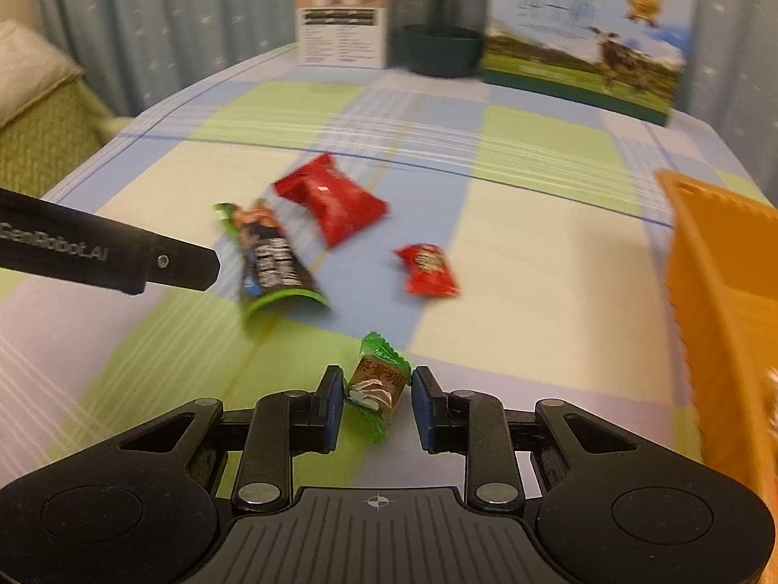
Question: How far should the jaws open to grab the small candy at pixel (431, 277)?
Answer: about 23mm

